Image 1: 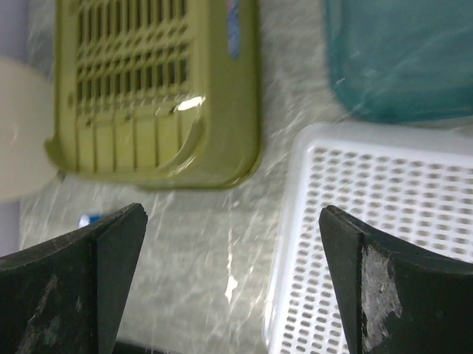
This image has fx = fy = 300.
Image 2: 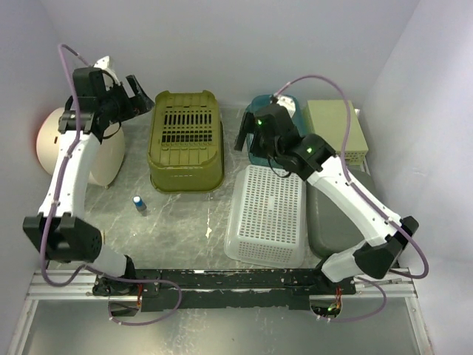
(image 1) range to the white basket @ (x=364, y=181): 30.8 cm
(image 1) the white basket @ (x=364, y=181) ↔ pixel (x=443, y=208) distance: 7.5 cm
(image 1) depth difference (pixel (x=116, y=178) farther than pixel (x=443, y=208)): 9.7 cm
